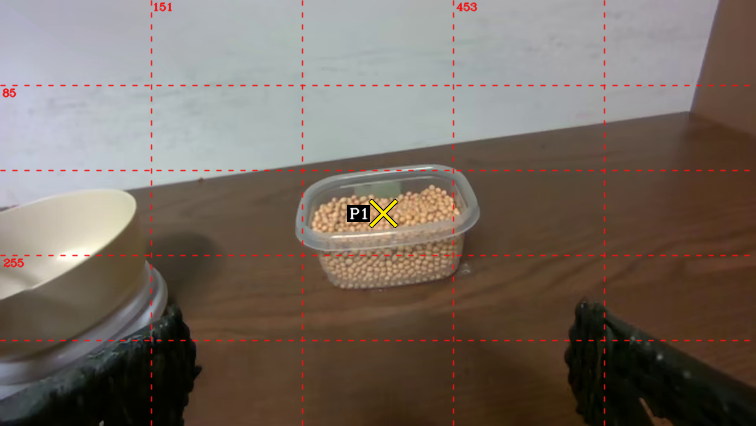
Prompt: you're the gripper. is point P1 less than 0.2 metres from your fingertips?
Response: no

